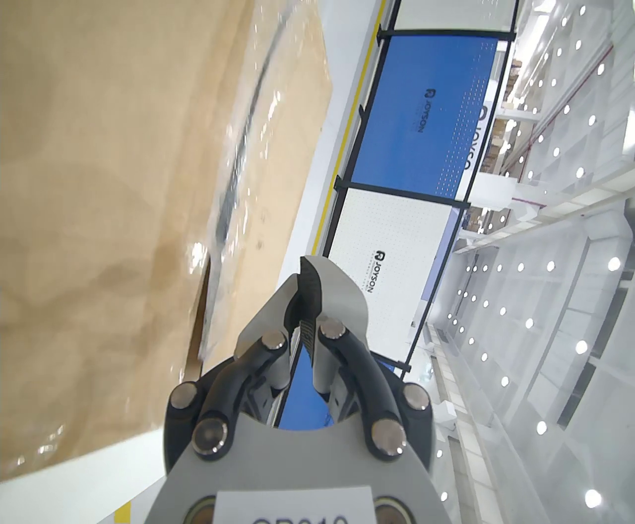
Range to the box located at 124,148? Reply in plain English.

The box located at 124,148 has a depth from the camera of 0.094 m.

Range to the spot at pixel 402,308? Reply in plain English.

The spot at pixel 402,308 has a depth from the camera of 2.235 m.

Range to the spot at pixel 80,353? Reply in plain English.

The spot at pixel 80,353 has a depth from the camera of 0.101 m.

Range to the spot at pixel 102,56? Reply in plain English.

The spot at pixel 102,56 has a depth from the camera of 0.078 m.

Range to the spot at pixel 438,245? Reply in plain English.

The spot at pixel 438,245 has a depth from the camera of 2.090 m.

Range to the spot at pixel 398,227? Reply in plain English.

The spot at pixel 398,227 has a depth from the camera of 2.231 m.

